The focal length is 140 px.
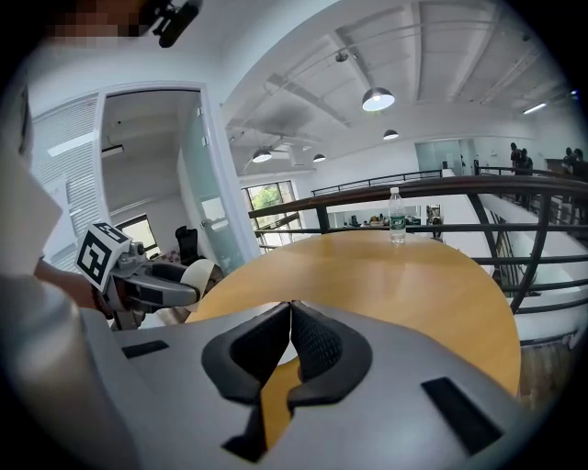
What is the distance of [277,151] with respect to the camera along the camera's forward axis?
389.5cm

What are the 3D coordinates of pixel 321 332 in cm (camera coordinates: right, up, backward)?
(1.5, -5.6, -6.6)

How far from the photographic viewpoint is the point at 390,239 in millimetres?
538

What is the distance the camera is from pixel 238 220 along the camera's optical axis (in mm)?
1216

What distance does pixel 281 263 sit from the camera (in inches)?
25.11

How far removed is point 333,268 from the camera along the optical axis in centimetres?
49.4

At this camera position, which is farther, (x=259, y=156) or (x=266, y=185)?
(x=266, y=185)

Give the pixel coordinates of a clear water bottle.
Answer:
[395,227]

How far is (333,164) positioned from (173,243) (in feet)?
22.072

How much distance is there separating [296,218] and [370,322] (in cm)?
586.2

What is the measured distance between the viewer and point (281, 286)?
0.467 meters

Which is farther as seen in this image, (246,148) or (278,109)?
(246,148)

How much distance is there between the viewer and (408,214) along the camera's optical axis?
4.268m

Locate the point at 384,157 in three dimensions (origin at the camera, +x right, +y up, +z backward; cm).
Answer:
(355.0, 290.6, -447.2)

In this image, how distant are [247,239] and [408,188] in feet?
4.156

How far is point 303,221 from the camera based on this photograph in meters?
5.941

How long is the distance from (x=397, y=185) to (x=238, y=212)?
3.940 feet

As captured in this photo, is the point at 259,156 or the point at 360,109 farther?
the point at 360,109
